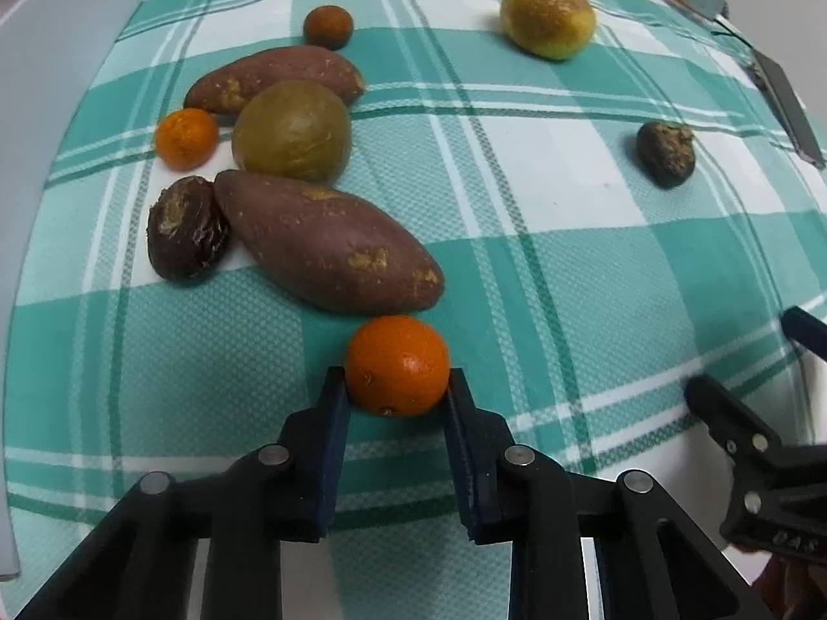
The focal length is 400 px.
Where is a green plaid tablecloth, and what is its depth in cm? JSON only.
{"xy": [558, 250], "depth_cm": 15.9}
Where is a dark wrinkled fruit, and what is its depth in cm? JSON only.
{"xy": [184, 237], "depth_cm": 12.9}
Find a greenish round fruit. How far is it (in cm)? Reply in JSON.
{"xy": [291, 131], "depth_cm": 13.2}
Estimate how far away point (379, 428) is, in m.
0.12
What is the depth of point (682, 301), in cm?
15.2
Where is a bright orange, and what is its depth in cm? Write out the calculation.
Pixel: (397, 360)
Opposite edges: (344, 366), (449, 366)
Size in pixels = 449 - 344 = 105 px
Real size ≈ 3.0 cm
Depth = focal length · real size / size in pixels = 400 · 3.0 / 105 = 11.4 cm
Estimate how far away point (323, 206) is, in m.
0.12
